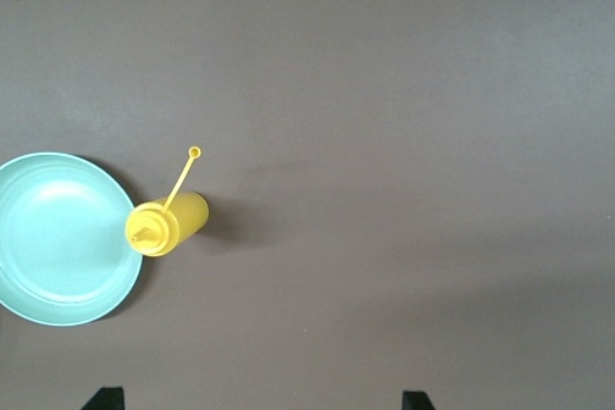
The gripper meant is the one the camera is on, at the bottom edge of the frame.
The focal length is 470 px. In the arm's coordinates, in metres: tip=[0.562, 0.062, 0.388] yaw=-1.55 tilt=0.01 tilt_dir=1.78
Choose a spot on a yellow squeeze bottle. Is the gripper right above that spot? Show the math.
Yellow squeeze bottle: at (161, 223)
Where the gripper would land: (290, 240)
Error right in the picture ≈ -0.104 m
Error up in the picture ≈ 0.038 m
Picture right, in the arm's axes = (cos(yaw), sin(yaw)) = (cos(-1.55), sin(-1.55)) = (0.021, -1.000)
Picture up, in the arm's axes = (-sin(yaw), cos(yaw)) = (1.000, 0.021)
Move = error right × picture right + error up × picture up = -0.104 × (0.021, -1.000) + 0.038 × (1.000, 0.021) = (0.036, 0.105) m
Target = tip + move = (0.562, 0.062) + (0.036, 0.105) = (0.598, 0.167) m
Length of the move = √(0.036² + 0.105²) = 0.111 m
Lined up (within 0.02 m)? 0.111 ≥ 0.02, so no
